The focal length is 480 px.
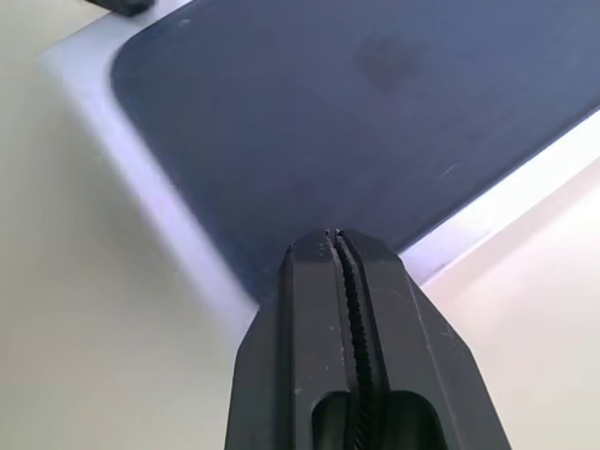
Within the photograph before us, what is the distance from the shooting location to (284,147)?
10.4 centimetres

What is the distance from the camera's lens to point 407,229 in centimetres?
10.2

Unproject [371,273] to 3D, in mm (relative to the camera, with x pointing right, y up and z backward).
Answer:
(11, -7, -75)

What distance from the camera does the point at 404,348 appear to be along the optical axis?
6.3 cm

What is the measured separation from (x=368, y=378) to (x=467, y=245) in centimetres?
5.3

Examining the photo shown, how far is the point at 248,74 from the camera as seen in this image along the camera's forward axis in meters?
0.108

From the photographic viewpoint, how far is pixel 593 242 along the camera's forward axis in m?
0.135

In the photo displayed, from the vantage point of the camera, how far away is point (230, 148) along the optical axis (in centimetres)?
10.4

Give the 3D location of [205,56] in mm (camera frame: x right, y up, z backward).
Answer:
(-22, 39, -109)

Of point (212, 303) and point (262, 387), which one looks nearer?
point (262, 387)

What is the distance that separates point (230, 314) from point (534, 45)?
0.301 ft

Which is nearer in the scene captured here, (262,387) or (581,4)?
(262,387)

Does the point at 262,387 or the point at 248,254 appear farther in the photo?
the point at 248,254

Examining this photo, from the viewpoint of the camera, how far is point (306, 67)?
10.8 centimetres

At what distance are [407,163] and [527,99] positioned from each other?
3.2 cm

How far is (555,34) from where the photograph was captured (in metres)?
0.111

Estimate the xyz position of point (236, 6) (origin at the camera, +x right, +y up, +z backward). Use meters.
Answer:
(-0.015, 0.052, -0.112)

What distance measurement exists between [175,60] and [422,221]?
0.067 m

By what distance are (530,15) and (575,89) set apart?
0.020 metres

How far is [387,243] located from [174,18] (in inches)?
2.84

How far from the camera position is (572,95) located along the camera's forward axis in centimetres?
10.9
